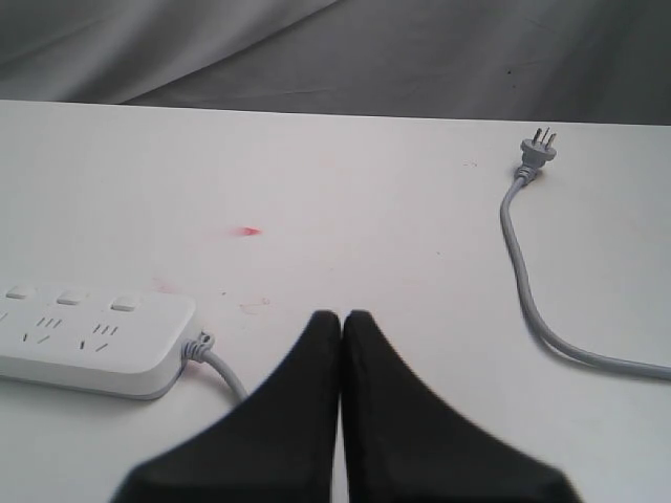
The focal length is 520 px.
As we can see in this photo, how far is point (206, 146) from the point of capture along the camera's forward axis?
2.067 ft

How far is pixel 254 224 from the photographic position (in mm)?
480

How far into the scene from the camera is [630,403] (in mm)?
306

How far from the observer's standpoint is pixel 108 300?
356 mm

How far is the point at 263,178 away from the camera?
0.554m

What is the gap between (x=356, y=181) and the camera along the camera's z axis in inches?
21.15

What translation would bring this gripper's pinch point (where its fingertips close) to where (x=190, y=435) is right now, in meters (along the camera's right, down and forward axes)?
(-0.085, 0.085, 0.180)

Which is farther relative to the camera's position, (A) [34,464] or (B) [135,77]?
(B) [135,77]

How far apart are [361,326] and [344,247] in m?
0.335

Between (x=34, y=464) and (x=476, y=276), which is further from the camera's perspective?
(x=476, y=276)

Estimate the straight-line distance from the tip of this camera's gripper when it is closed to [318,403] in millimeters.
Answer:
44

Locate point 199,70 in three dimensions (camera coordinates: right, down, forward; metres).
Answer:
(-0.330, -0.389, 1.274)

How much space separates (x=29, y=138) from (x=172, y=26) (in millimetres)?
647

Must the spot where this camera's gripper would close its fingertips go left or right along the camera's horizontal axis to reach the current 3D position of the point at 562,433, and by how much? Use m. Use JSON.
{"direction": "right", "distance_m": 0.126}

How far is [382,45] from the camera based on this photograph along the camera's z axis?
1.175 metres

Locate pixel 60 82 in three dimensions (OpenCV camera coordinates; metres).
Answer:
(-0.703, -0.377, 1.339)

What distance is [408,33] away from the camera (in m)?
1.150

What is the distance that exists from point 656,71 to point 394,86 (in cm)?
54.9

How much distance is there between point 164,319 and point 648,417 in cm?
29.7

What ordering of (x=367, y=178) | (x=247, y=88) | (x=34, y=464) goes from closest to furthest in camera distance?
(x=34, y=464) < (x=367, y=178) < (x=247, y=88)

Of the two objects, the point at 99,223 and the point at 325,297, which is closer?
the point at 325,297

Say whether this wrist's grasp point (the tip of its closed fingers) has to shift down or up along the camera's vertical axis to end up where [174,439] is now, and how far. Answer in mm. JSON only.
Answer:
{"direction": "down", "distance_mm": 87}

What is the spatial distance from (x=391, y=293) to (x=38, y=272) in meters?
0.293

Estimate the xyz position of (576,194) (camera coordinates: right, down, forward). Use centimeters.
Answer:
(23.1, -3.3, 49.8)

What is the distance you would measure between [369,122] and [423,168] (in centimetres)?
14.5

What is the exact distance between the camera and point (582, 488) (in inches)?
10.47

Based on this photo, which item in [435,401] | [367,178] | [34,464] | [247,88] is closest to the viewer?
[435,401]
